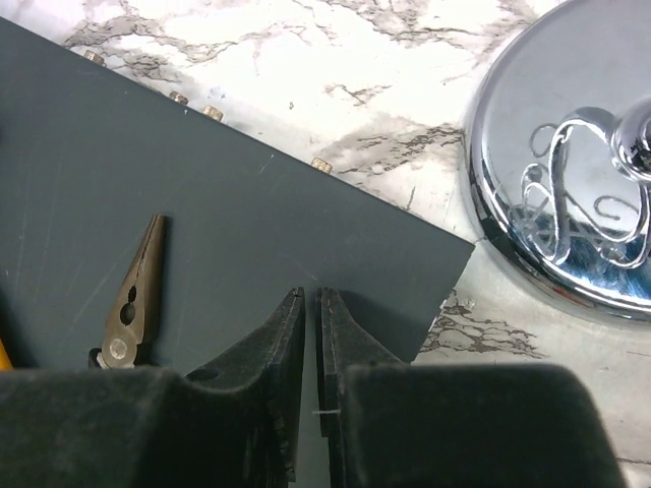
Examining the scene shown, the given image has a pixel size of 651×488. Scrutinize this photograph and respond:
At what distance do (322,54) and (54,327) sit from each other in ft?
0.643

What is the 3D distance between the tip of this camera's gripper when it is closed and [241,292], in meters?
0.036

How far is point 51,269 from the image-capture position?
196 millimetres

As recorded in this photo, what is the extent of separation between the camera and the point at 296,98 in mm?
218

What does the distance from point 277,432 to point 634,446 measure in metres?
0.163

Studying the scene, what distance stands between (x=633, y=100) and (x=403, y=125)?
3.72 inches

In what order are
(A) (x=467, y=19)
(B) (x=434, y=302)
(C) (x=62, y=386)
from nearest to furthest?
(C) (x=62, y=386), (B) (x=434, y=302), (A) (x=467, y=19)

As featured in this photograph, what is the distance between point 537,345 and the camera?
0.176 metres

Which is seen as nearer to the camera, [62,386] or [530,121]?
[62,386]

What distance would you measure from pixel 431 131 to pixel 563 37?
0.065 m

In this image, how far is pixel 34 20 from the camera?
27.7 centimetres

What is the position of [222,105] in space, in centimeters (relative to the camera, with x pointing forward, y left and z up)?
(23.0, 6.2, 8.2)

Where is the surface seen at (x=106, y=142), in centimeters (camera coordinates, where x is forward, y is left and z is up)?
(19.4, 10.9, 5.1)

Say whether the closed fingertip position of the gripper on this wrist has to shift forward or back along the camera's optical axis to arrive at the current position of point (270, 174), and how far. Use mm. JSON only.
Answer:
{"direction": "forward", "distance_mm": 20}

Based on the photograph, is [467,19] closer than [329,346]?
No

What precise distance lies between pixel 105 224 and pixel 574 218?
209 millimetres

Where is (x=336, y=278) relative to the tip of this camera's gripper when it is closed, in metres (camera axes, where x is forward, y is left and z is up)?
(0.009, -0.009, 0.007)

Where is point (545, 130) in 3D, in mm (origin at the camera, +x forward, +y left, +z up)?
(167, -92, 49)

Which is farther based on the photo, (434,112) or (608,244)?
(434,112)

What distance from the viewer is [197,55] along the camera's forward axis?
23.8 cm

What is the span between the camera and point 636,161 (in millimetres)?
153

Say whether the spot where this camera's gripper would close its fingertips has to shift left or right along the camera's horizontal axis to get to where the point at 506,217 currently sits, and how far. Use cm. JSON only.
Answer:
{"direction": "right", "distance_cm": 8.1}

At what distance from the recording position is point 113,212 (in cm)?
18.9

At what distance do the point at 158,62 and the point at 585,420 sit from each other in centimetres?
28.0

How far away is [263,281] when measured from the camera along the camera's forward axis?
0.544 ft

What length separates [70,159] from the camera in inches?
7.83

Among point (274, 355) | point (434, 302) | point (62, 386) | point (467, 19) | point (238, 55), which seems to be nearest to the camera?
point (62, 386)
